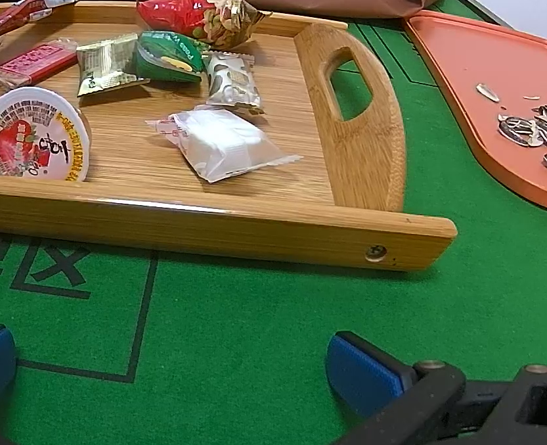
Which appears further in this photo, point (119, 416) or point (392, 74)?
point (392, 74)

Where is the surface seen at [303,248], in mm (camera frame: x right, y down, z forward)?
(12, 10, 187)

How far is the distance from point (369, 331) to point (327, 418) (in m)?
0.041

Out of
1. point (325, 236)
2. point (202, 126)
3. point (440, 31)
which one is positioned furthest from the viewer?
point (440, 31)

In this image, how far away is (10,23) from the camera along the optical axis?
277mm

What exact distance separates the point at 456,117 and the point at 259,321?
0.236 m

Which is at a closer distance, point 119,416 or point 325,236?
point 119,416

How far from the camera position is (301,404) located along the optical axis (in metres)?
0.152

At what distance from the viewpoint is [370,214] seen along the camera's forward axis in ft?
0.603

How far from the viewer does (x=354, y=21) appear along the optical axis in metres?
0.485

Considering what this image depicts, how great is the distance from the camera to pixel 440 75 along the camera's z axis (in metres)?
0.375

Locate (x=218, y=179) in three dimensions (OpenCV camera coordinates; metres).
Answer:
(-0.023, -0.018, 0.203)

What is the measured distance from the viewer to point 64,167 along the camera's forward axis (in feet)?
0.577

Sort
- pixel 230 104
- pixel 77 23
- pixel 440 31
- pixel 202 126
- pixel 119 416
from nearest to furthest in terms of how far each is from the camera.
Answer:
1. pixel 119 416
2. pixel 202 126
3. pixel 230 104
4. pixel 77 23
5. pixel 440 31

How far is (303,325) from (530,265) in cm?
13.0

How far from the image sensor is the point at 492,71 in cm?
42.1

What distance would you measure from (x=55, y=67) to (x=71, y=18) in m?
0.105

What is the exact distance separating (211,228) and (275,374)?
0.058m

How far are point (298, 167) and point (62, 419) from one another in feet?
0.508

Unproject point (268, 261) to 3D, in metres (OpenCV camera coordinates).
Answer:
(-0.002, 0.016, 0.197)

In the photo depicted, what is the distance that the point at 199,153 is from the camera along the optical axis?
0.686 feet

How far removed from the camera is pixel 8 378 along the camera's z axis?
0.124 m

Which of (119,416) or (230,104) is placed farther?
(230,104)
